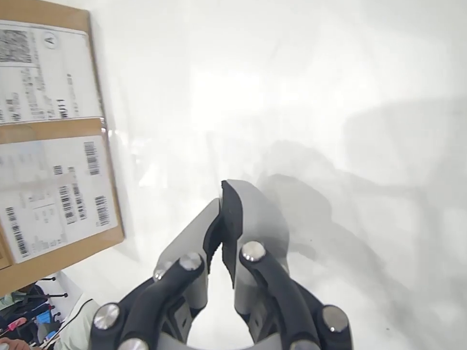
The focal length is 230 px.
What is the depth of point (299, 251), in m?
0.134
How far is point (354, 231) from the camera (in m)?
0.111
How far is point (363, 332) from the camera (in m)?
0.121
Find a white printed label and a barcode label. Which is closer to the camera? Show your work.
White printed label: pixel (51, 191), depth ≈ 20.1 cm
Barcode label: pixel (10, 213), depth ≈ 18.0 cm
Comparison: 18.0 < 20.1
Closer: barcode label
